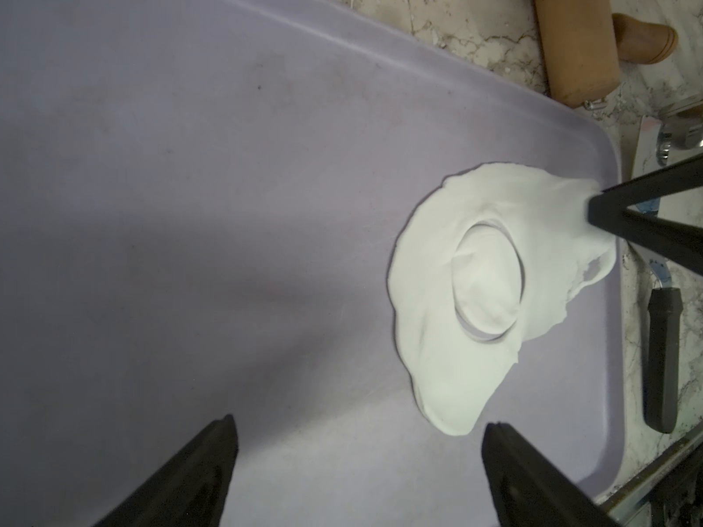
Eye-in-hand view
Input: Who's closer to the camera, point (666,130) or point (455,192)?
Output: point (455,192)
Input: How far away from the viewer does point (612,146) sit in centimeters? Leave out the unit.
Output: 24.2
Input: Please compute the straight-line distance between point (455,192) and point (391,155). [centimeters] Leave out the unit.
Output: 4.7
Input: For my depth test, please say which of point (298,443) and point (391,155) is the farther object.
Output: point (391,155)
